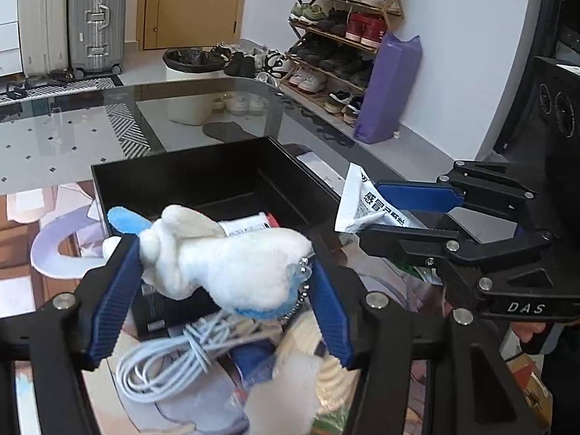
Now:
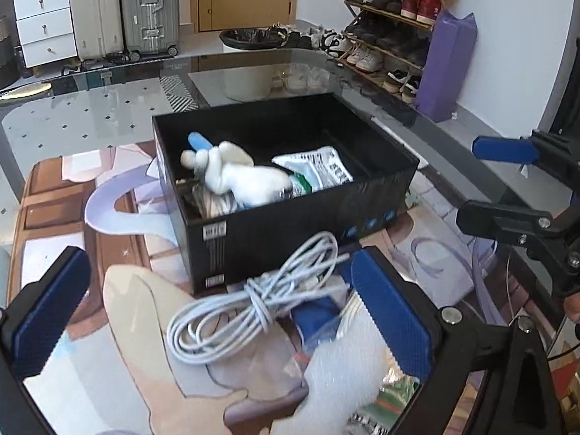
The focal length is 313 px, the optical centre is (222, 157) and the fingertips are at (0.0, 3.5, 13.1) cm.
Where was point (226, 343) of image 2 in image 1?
[171, 383]
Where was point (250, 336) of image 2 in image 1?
[192, 376]
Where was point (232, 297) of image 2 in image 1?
[173, 341]
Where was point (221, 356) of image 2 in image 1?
[167, 395]
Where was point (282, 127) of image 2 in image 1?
[216, 173]
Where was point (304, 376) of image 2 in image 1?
[244, 409]
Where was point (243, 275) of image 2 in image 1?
[182, 319]
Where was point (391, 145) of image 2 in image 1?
[322, 190]
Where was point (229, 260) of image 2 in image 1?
[168, 307]
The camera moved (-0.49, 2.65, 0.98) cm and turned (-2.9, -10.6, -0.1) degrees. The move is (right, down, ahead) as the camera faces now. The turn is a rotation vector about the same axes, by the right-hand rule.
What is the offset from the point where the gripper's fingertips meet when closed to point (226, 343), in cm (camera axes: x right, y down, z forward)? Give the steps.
Match in image 1: (171, 383)
Lens distortion: too large to triangulate
Estimated depth ≈ 15.6 cm
Right of the camera ≈ 0.2 cm
Down from the camera ≈ 10.6 cm
Offset = (right, down, depth) - fingertips = (0.2, 10.6, 15.6) - (0.0, 3.5, 13.1) = (0.2, 7.1, 2.5) cm
Between the fingers? no
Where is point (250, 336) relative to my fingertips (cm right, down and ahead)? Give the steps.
Match in image 1: (192, 376)
Lens distortion: too large to triangulate
Estimated depth ≈ 15.7 cm
Right of the camera ≈ 1.6 cm
Down from the camera ≈ 10.2 cm
Offset = (right, down, depth) - fingertips = (1.6, 10.2, 15.7) - (0.0, 3.5, 13.1) = (1.6, 6.7, 2.6) cm
Between the fingers? no
